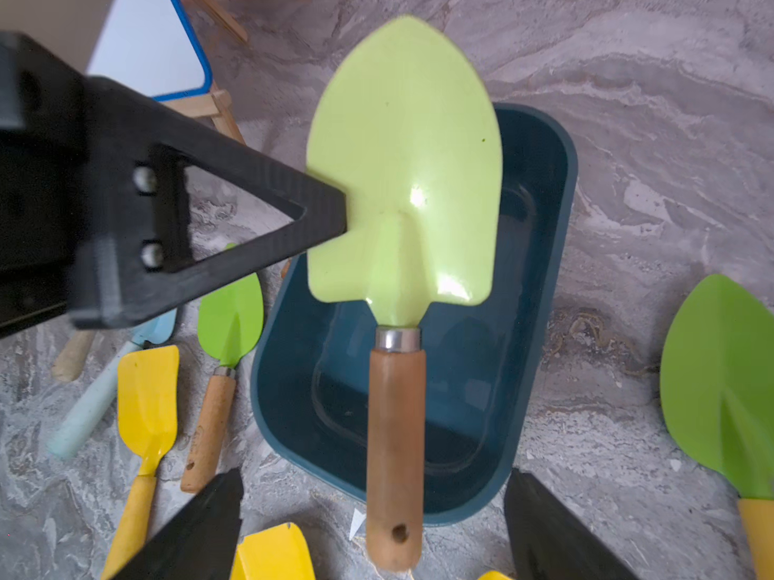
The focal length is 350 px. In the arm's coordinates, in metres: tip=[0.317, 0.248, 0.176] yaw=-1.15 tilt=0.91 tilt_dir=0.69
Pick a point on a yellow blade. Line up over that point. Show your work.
Yellow blade: pixel (147, 369)
Going straight down, the gripper lands at: (418, 479)
Offset right in the image: about -0.265 m
Offset up in the image: about 0.071 m
Image right, in the arm's axes = (cos(yaw), sin(yaw)) = (cos(-1.15), sin(-1.15)) = (0.408, -0.913)
Image up, in the arm's axes = (-sin(yaw), cos(yaw)) = (0.913, 0.408)
Move = offset right * image right + offset up * image up = -0.265 * (0.408, -0.913) + 0.071 * (0.913, 0.408) = (-0.043, 0.271) m
Target = tip + move = (0.317, 0.248) + (-0.043, 0.271) = (0.274, 0.519) m
Distance to move = sqrt((-0.043)^2 + 0.271^2) = 0.274 m
Already lined up (within 0.02 m)? 0.274 >= 0.02, so no
